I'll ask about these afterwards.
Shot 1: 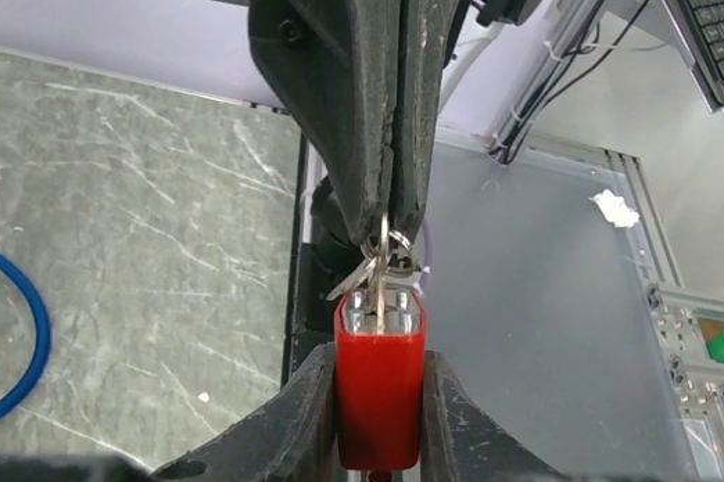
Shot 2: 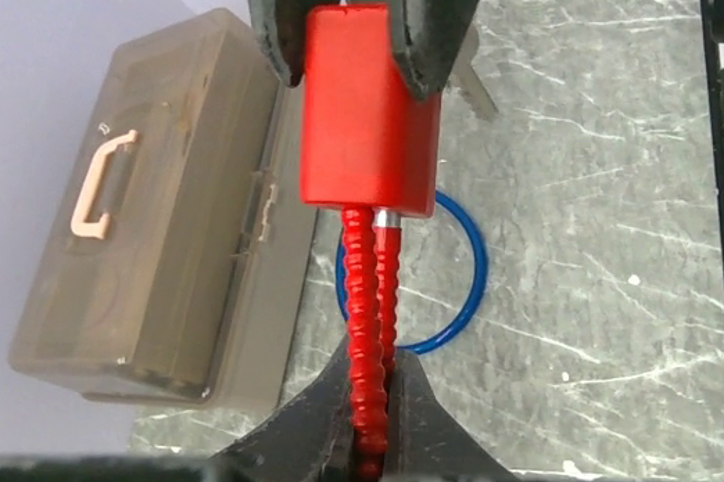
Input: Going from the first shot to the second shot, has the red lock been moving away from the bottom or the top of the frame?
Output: the bottom
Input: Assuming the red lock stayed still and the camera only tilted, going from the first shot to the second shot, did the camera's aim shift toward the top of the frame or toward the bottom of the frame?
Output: toward the bottom of the frame
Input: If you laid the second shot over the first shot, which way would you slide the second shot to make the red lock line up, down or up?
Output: down
